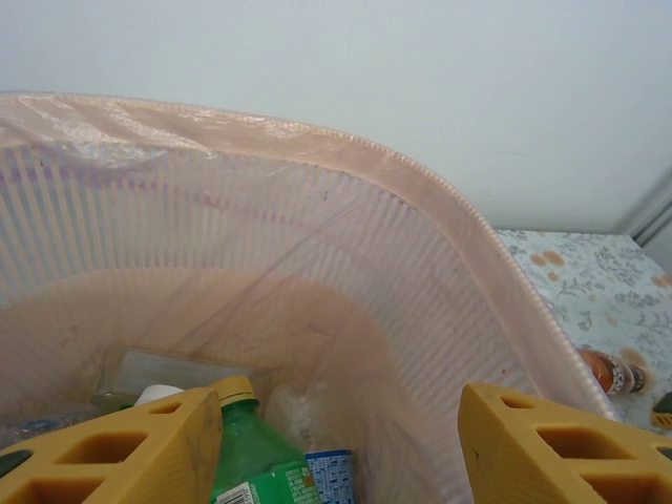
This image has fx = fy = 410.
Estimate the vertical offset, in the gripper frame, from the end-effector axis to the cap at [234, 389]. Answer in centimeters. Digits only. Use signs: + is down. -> 10.2
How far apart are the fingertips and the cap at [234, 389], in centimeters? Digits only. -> 16.3
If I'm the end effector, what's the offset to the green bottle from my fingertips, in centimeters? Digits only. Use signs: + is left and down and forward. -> 3.6, 11.1, 6.6
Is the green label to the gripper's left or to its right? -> left
